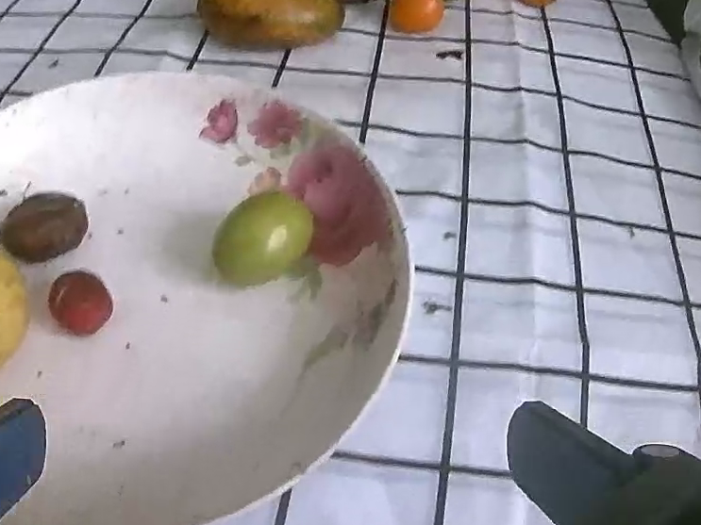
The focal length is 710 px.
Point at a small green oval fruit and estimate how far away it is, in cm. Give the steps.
Position in the image: (261, 237)
Opposite edges: (212, 260), (313, 217)
Size in pixels = sqrt((313 - 212)^2 + (260 - 217)^2) = 110 px
Physical size: about 3.7 cm
Depth = focal length * physical size / size in pixels = 710 * 3.7 / 110 = 23.9 cm
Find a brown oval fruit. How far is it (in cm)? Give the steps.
Position in the image: (269, 9)
Opposite edges: (196, 7), (343, 11)
Size in pixels = sqrt((343 - 196)^2 + (11 - 7)^2) = 147 px
Physical size: about 7.5 cm
Depth = focal length * physical size / size in pixels = 710 * 7.5 / 147 = 36.2 cm
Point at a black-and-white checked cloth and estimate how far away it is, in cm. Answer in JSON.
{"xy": [524, 184], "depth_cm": 28.7}
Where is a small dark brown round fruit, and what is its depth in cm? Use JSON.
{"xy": [42, 226], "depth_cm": 24.8}
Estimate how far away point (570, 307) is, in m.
0.244
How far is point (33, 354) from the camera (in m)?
0.234
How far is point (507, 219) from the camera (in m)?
0.274
